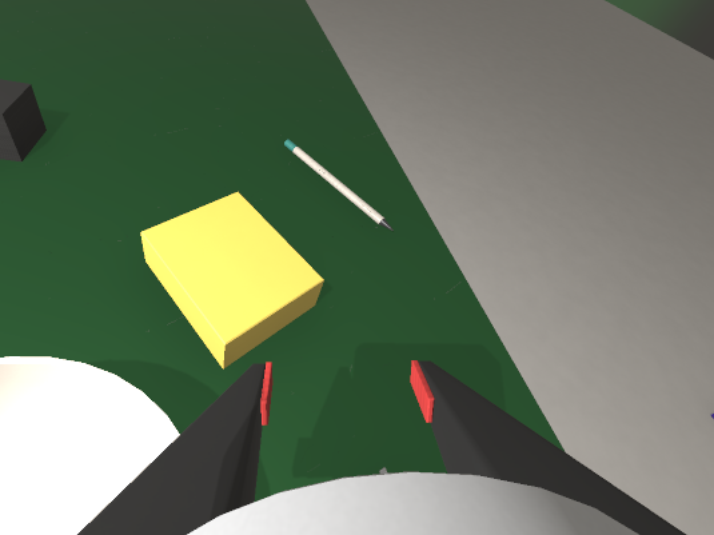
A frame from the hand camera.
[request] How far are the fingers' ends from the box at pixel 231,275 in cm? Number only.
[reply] 15.7
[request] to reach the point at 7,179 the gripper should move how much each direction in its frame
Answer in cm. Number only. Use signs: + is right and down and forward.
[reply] (-24.6, -1.4, +22.5)
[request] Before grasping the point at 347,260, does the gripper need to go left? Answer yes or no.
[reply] no
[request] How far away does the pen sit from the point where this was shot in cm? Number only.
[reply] 38.1
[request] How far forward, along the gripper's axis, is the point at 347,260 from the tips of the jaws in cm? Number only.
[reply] 21.0
